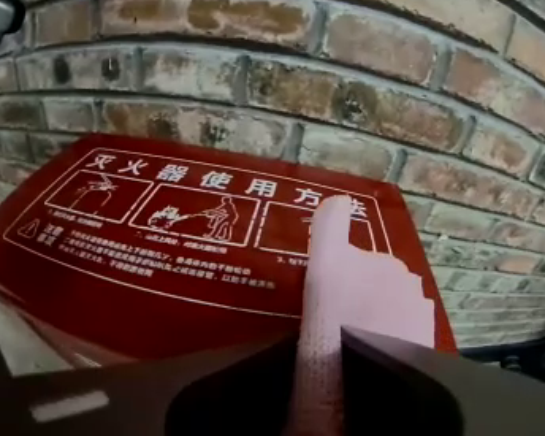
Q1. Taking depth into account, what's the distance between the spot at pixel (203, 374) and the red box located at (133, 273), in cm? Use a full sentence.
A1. The vector from the spot at pixel (203, 374) to the red box located at (133, 273) has a length of 9.4 centimeters.

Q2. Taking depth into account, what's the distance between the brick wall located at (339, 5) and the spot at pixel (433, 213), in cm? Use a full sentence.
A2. The vector from the brick wall located at (339, 5) to the spot at pixel (433, 213) has a length of 26.2 centimeters.

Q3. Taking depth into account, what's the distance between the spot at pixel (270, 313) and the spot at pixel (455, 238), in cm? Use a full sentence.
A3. The vector from the spot at pixel (270, 313) to the spot at pixel (455, 238) has a length of 31.1 centimeters.

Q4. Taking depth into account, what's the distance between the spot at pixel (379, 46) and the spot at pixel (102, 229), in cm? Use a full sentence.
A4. The vector from the spot at pixel (379, 46) to the spot at pixel (102, 229) has a length of 26.7 centimeters.

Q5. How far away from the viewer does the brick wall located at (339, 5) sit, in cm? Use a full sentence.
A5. The brick wall located at (339, 5) sits 16.2 centimeters from the camera.

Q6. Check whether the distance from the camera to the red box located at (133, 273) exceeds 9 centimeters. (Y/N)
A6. Y

